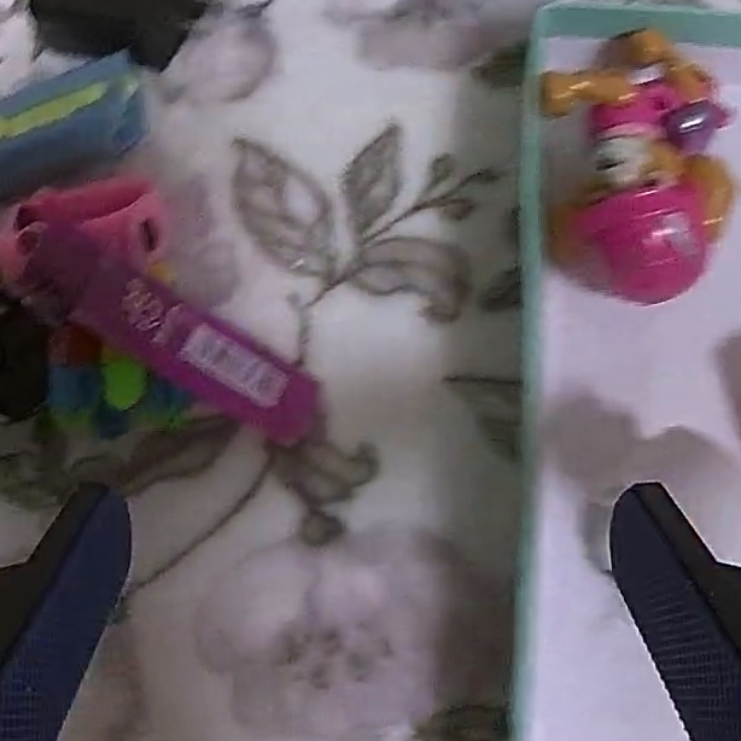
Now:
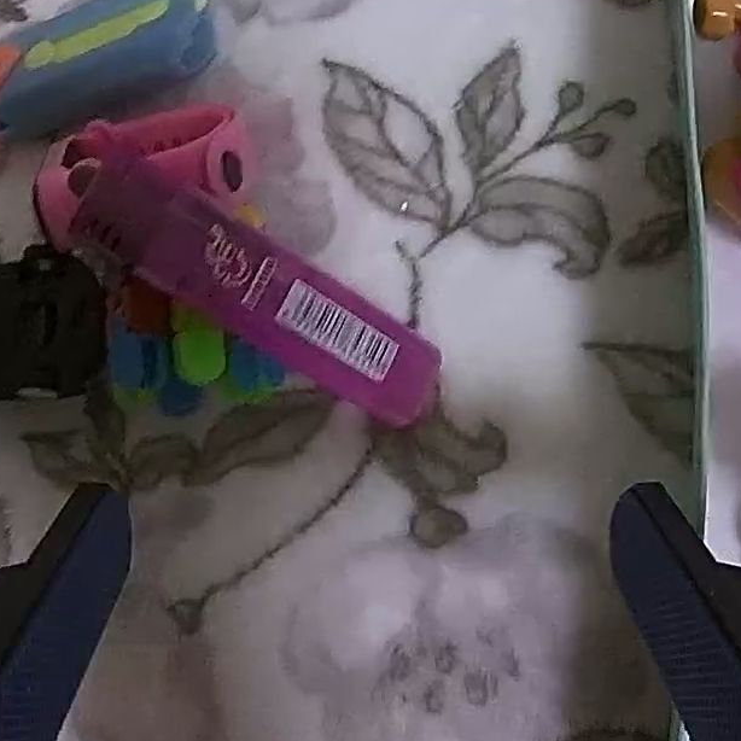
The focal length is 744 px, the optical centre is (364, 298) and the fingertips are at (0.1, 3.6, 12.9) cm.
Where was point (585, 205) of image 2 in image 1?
[451, 260]
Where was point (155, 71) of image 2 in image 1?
[91, 148]
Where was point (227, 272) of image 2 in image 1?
[142, 318]
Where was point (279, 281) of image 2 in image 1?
[185, 325]
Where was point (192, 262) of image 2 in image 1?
[115, 309]
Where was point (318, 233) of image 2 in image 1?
[222, 287]
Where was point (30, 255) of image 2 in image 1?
out of view
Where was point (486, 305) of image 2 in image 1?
[364, 346]
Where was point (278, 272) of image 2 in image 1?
[184, 318]
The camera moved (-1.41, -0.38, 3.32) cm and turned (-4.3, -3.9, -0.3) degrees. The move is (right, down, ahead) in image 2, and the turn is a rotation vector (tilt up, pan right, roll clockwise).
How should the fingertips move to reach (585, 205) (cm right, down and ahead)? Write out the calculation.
Match in image 1: (451, 260)
Lens distortion: too large to triangulate
Depth: about 16.6 cm
Right of the camera: about 5.1 cm
Down from the camera: about -2.1 cm
From the fingertips = (right, down, depth) - fingertips = (5.1, -2.1, 16.6) - (0.1, 3.6, 12.9) = (5.0, -5.7, 3.7) cm
Would closing now pinch that exact spot? no
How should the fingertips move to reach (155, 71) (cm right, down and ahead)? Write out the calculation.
Match in image 1: (91, 148)
Lens distortion: significant, but it mostly cancels in the depth
Corrected for the turn = (91, 148) rotated by (4.3, 3.9, 0.3) degrees = (144, 92)
Disparity in y = 92 - 71 = 21 px
Pixels from centre = 92 - 298 = -206 px
Depth = (focal length * move down - pixels from centre * move ahead) / disparity = (744 * (-0.38) - (-206) * 3.32) / 21 = (-282.72 - (-683.92)) / 21 = 401.2 / 21 = 19.1 cm
Right of the camera: about -5.7 cm
Down from the camera: about -6.2 cm
From the fingertips = (right, down, depth) - fingertips = (-5.7, -6.2, 19.1) - (0.1, 3.6, 12.9) = (-5.8, -9.8, 6.2) cm
Would closing now pinch that exact spot? no
